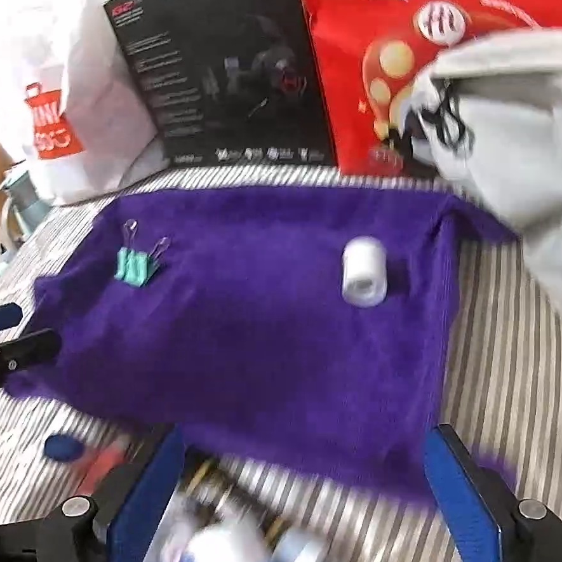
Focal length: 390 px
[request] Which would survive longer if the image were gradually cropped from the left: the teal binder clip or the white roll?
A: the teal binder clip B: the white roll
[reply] B: the white roll
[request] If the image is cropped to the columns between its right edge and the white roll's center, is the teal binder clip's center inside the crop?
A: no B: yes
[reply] A: no
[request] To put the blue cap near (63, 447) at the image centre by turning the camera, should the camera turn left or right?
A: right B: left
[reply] B: left
